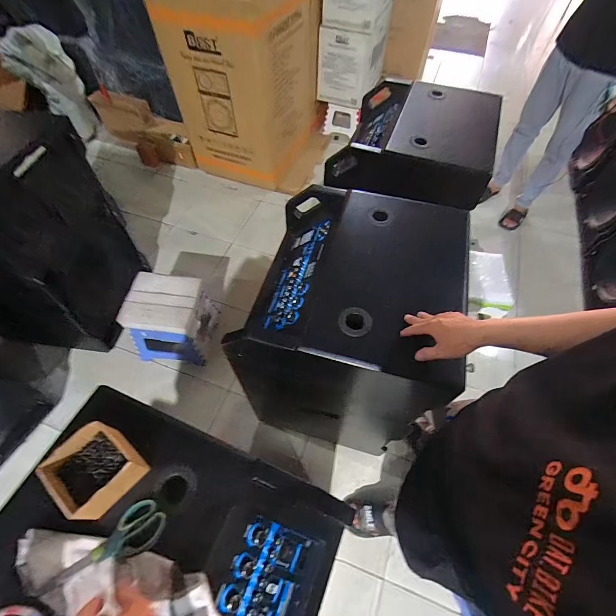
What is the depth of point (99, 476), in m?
0.471
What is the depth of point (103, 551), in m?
0.470
